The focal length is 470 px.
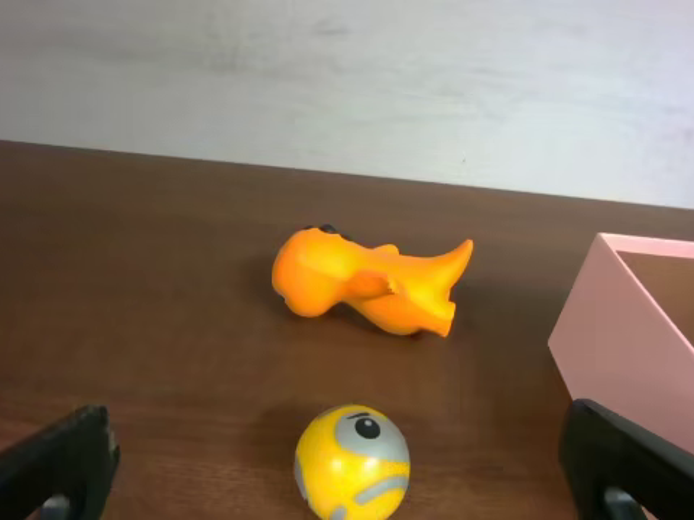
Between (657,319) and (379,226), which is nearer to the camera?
(657,319)

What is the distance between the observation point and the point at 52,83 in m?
0.573

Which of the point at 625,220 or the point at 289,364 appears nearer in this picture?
the point at 289,364

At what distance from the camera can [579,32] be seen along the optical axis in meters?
0.524

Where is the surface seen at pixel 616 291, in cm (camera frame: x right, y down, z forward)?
(16.6, 1.9, 28.9)

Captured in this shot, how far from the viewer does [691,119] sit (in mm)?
570

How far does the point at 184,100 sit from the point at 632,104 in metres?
0.546

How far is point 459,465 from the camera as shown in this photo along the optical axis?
27.2cm

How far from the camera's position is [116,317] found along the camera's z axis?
350 mm

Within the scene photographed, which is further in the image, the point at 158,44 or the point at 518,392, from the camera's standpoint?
the point at 158,44

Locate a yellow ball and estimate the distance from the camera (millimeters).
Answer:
(352,460), 217 millimeters

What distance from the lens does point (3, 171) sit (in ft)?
1.759

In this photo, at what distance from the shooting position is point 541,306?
0.411m

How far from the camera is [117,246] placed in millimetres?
428

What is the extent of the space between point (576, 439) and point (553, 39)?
554 mm

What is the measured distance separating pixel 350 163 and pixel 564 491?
1.480ft

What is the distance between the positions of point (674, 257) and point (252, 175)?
44.8 cm

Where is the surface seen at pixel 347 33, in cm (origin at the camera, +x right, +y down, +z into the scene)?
(0.1, -25.7, 53.2)
